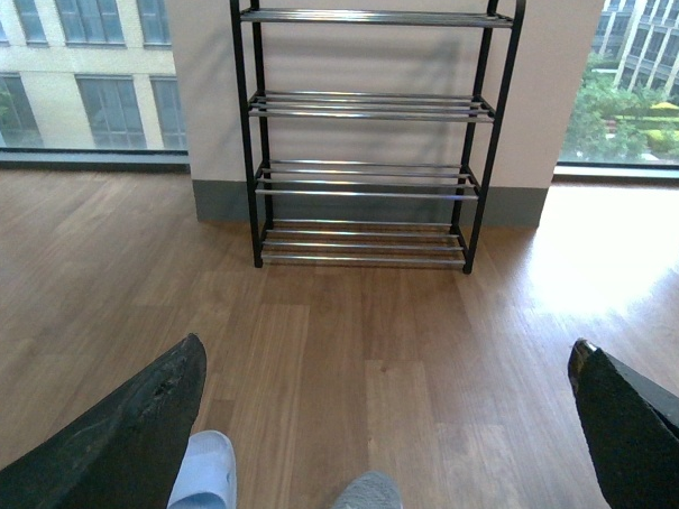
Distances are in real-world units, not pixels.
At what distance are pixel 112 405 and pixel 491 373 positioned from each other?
30.14 inches

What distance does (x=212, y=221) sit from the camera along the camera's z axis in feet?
4.053

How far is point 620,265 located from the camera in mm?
1047

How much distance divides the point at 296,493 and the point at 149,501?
57.3cm

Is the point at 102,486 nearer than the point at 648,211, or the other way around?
the point at 102,486

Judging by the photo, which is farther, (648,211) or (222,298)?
(648,211)

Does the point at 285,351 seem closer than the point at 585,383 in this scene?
No

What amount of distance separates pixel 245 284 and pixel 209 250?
0.603 feet

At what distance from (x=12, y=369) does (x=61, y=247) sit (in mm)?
439

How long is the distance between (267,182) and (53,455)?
3.249 ft

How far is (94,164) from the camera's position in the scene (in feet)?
4.939

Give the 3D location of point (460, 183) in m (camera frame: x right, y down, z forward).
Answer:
(0.300, -0.176, 1.105)

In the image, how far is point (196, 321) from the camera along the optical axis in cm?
86.4

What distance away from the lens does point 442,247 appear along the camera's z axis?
1111mm

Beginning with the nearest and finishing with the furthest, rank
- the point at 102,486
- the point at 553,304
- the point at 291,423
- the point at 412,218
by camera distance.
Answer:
the point at 102,486, the point at 291,423, the point at 553,304, the point at 412,218

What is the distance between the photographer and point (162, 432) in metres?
0.081

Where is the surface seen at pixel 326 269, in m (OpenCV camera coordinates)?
(-0.030, 0.034, 1.024)

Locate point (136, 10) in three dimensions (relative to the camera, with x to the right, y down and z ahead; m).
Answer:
(-0.591, -0.711, 1.299)

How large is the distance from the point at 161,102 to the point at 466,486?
1382mm

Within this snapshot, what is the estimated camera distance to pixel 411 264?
3.433 feet

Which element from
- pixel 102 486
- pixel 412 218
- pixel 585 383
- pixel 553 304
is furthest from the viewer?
pixel 412 218

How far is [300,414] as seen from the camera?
687 mm

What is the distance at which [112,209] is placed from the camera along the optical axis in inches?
50.99
